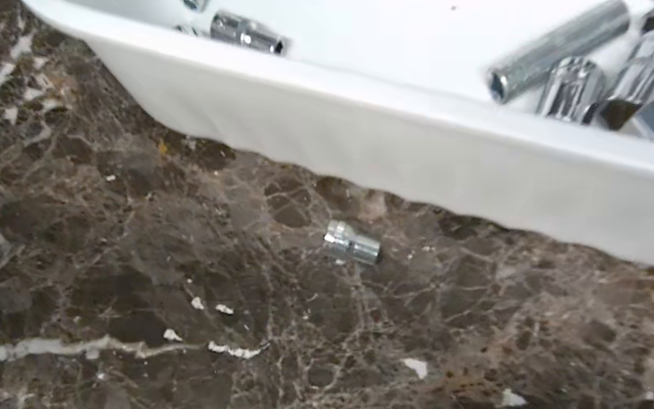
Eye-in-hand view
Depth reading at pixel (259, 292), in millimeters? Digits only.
177
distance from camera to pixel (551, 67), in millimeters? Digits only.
186
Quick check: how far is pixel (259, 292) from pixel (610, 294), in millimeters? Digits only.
108
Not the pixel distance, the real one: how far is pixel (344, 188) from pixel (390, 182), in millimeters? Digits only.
26
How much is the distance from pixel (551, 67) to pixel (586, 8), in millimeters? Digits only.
25
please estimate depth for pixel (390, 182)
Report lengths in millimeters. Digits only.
166
